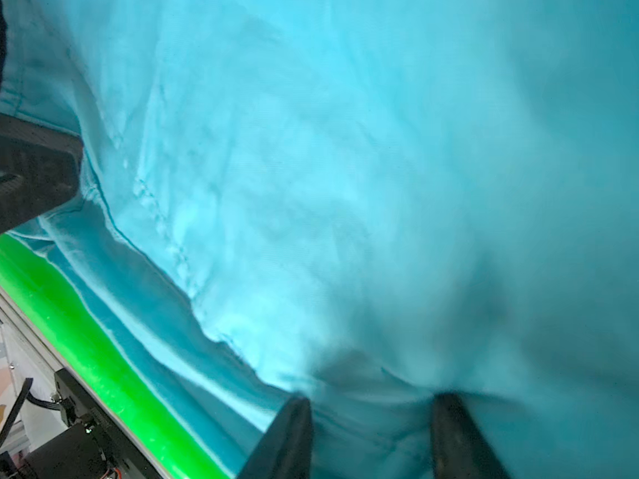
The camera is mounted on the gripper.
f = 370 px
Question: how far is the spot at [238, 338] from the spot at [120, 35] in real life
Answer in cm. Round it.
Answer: 9

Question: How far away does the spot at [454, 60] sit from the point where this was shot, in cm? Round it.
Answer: 6

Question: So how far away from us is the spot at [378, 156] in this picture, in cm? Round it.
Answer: 7

